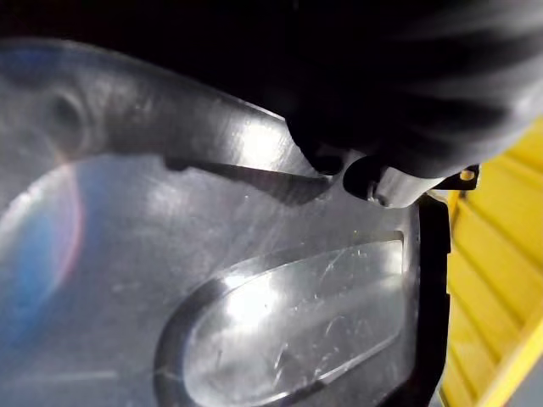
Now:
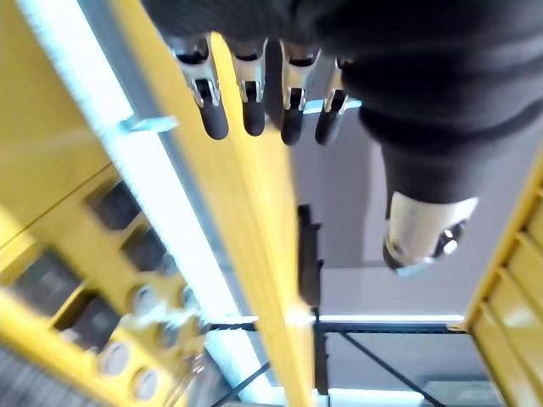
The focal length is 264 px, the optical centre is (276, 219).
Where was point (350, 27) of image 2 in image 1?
on the gripper
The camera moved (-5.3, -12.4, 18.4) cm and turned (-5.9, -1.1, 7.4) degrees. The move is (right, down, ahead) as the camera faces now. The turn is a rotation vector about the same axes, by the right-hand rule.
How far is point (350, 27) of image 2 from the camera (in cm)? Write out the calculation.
Same point in image 1: it moves with the camera, so can't triangulate
Estimated depth ≈ 4.6 cm
